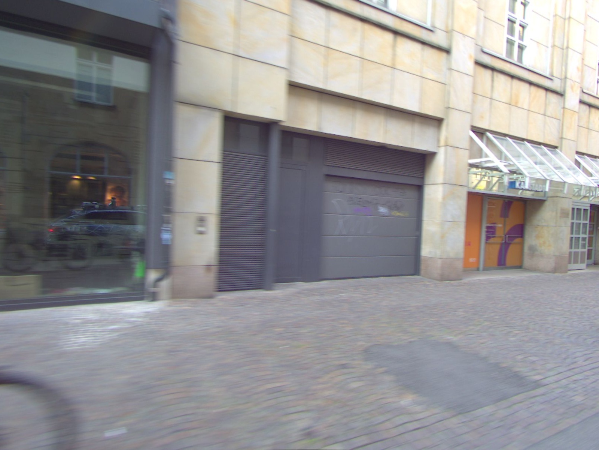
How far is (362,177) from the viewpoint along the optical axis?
8.77 metres

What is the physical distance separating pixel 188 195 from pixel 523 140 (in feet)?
32.3

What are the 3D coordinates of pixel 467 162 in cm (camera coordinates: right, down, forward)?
(456, -162, 990)

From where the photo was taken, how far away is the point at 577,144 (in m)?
12.1

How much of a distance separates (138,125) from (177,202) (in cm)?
126

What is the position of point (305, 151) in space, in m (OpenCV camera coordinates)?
(0.13, -1.52, 7.93)

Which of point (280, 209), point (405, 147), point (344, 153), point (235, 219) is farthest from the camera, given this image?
point (405, 147)

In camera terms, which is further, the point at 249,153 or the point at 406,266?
the point at 406,266

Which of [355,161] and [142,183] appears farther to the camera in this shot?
[355,161]

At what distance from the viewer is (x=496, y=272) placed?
10.4 m

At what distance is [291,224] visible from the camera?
7905 millimetres

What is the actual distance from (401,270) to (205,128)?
19.7 feet

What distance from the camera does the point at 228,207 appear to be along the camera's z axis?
22.3 ft

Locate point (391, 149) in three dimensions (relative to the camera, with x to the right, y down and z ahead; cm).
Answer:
(225, -176, 899)

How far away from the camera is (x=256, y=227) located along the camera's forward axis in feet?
23.2

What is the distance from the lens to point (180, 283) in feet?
20.2

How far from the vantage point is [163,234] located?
576 centimetres

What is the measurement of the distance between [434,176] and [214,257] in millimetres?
5779

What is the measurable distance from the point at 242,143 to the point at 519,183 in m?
8.70

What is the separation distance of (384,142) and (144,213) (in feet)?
18.0

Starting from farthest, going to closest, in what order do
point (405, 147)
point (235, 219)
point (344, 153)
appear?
1. point (405, 147)
2. point (344, 153)
3. point (235, 219)

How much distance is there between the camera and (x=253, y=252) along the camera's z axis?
7.04 m

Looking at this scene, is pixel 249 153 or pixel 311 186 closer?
pixel 249 153
